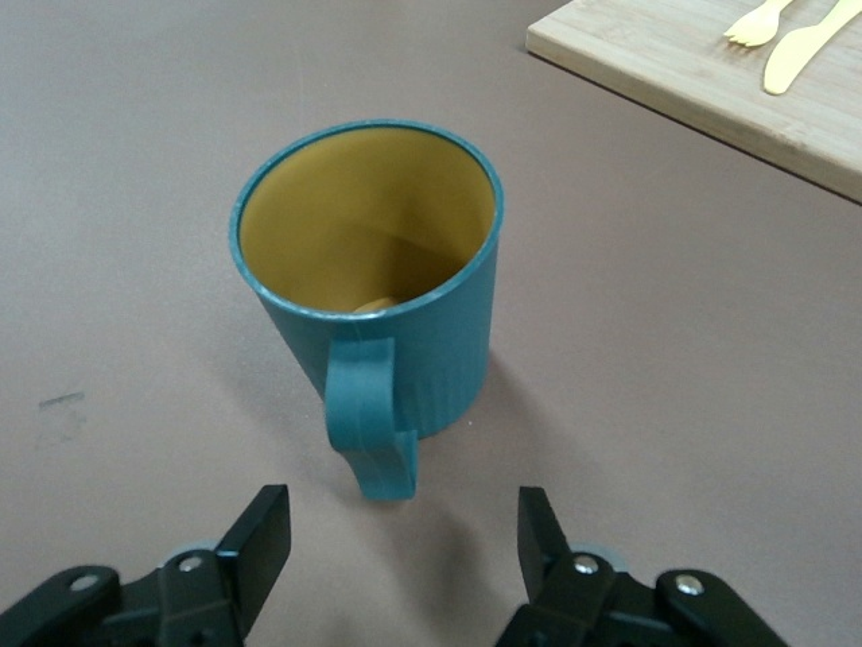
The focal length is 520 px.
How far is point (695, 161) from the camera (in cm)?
30.2
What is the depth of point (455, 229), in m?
0.20
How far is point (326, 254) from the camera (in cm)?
21.2
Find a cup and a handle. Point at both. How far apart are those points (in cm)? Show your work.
Cup: pixel (367, 228), depth ~ 21.4 cm
Handle: pixel (379, 452), depth ~ 14.4 cm
Offset in the image plane ~ 7.6 cm
Depth offset = 21.4 - 14.4 = 7.0 cm
Distance = sqrt(offset in the image plane**2 + depth offset**2) = sqrt(7.6**2 + 7.0**2) = 10.3 cm
